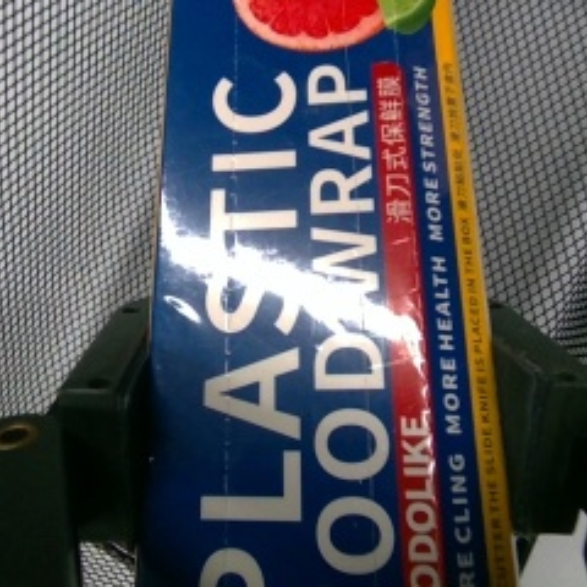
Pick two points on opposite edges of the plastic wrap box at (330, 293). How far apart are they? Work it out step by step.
Physical span ~ 5.1 cm
Edge pixels: (155, 293), (485, 293)
Span in the image = 485 - 155 = 330 px
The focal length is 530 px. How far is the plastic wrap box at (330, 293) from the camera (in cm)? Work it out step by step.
Depth = focal length * physical span / span in the image = 530 * 5.1 / 330 = 8.2 cm
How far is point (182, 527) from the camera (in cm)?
7.7
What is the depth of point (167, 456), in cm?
7.9
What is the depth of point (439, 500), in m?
0.075
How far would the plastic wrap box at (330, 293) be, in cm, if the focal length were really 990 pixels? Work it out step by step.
Depth = focal length * physical span / span in the image = 990 * 5.1 / 330 = 15.3 cm
